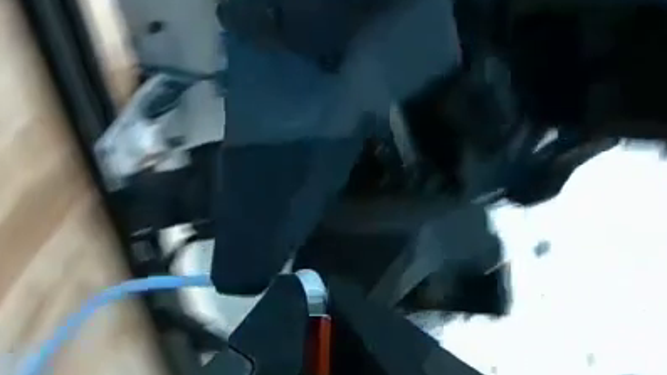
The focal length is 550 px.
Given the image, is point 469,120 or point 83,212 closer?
point 469,120

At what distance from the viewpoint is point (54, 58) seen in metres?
0.44

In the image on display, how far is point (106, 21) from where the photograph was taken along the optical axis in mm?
555

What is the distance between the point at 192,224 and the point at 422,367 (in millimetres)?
499

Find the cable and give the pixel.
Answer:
(110, 295)

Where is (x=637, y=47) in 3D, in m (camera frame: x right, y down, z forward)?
(0.076, -0.035, 0.149)

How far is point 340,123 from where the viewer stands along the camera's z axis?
13.1 cm

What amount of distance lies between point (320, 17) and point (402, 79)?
2.7 centimetres

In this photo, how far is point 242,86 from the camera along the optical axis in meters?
0.14

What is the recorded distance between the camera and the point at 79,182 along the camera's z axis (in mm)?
479

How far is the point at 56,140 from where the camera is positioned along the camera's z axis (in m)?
0.45

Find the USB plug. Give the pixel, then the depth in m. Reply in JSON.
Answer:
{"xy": [308, 300], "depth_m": 0.092}

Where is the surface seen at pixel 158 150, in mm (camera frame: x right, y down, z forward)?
(-192, -41, 578)

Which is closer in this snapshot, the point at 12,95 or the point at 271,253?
the point at 271,253

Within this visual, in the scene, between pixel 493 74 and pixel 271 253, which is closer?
pixel 271 253

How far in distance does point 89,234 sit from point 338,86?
429 mm

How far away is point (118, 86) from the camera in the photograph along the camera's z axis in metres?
0.55

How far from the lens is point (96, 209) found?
502 mm

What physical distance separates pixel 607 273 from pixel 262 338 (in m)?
3.35
